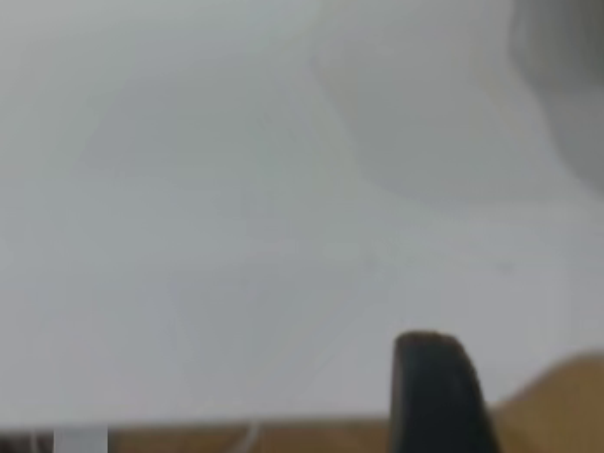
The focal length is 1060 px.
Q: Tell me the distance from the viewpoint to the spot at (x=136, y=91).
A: 47.6 cm
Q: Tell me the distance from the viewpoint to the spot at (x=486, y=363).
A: 45.2 cm
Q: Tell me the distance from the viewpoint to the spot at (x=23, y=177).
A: 45.9 cm
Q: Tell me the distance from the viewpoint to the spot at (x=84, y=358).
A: 43.8 cm
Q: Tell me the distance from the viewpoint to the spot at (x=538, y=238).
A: 47.2 cm
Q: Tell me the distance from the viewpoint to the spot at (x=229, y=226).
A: 46.0 cm
